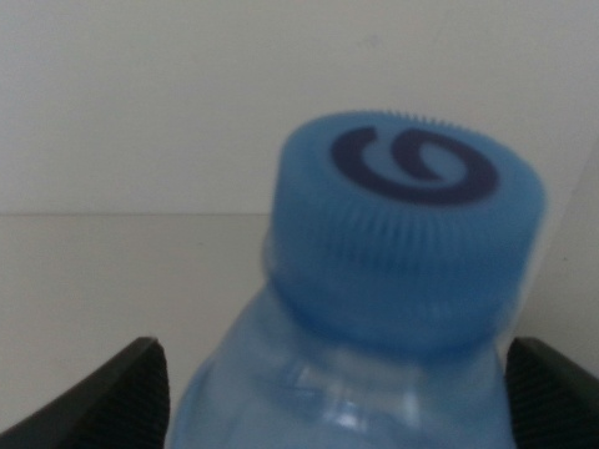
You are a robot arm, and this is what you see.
Prompt: Is the spot at pixel (x=358, y=387) set back farther from the camera than the spot at pixel (x=408, y=67)? Return a boolean.
Response: false

Prompt: Please compare the spot at pixel (x=424, y=159) and the spot at pixel (x=516, y=316) and say which is nearer to the camera.
Response: the spot at pixel (x=424, y=159)

Prompt: Find out if the spot at pixel (x=587, y=327) is farther than 15 centimetres from the camera
Return a boolean.
Response: true

